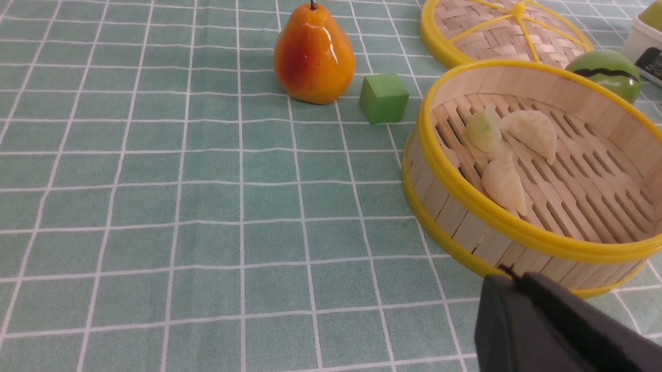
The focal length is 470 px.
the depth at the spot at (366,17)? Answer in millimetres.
I'd estimate 590 millimetres.
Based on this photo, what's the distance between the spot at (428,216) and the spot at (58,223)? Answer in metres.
My estimate is 0.275 metres.
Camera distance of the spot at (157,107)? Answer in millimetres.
I'd say 430 millimetres.
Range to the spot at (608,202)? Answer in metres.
About 0.389 metres.
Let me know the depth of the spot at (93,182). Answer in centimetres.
Somewhere near 36.5 centimetres.
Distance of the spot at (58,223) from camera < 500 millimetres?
Yes.
